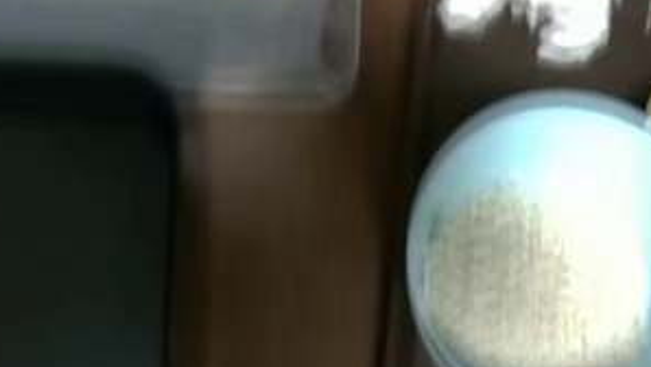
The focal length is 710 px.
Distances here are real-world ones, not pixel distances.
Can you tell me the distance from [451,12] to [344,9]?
47 millimetres

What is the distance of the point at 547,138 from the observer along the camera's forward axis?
10.47 inches

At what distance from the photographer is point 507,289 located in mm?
265

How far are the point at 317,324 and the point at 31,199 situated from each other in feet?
0.396

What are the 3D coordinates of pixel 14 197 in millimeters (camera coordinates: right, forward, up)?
(-119, 287, -6)

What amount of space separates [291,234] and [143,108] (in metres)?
0.076

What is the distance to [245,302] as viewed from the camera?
0.277 metres

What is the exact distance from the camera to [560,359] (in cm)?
25.7

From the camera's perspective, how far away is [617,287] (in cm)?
26.9

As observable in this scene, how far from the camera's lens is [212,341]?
27.1 cm

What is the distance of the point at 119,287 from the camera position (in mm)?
276

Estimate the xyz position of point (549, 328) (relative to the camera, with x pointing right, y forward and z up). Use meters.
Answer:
(0.086, 0.260, -0.055)

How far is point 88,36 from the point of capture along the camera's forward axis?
25.7 cm

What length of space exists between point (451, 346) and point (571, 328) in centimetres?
4.9

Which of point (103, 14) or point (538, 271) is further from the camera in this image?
point (538, 271)

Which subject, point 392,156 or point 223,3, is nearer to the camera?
point 223,3

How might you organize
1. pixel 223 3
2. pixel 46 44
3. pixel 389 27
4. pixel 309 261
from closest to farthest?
pixel 223 3, pixel 46 44, pixel 309 261, pixel 389 27

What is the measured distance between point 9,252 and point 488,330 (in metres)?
0.184

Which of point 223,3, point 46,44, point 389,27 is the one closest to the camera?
point 223,3

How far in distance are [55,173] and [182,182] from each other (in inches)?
1.92

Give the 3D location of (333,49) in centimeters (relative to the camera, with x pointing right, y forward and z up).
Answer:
(0.4, 31.2, 5.6)

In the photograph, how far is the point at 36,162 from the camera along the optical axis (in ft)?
0.957
